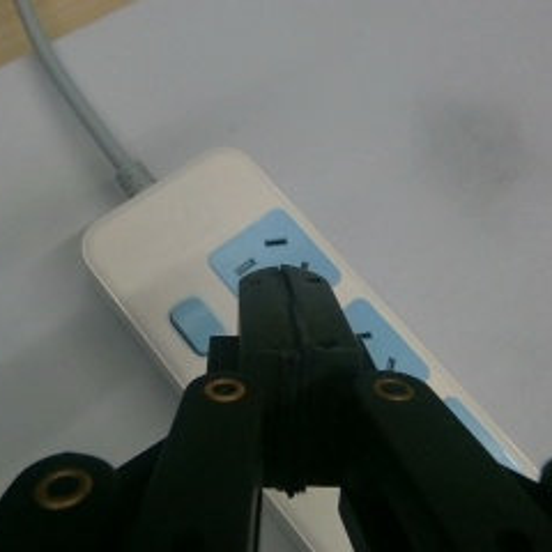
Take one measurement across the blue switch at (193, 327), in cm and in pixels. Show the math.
Physical size ~ 1.1 cm
Edges: (182, 337), (210, 314)
Size in pixels = sqrt((210 - 182)**2 + (337 - 314)**2) = 36 px
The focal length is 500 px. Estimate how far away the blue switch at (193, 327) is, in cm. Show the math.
Depth = focal length * physical size / size in pixels = 500 * 1.1 / 36 = 15.3 cm
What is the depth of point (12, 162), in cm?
20.2
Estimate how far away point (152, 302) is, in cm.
15.9
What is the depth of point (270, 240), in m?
0.170
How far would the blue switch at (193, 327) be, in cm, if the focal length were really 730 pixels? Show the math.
Depth = focal length * physical size / size in pixels = 730 * 1.1 / 36 = 22.3 cm
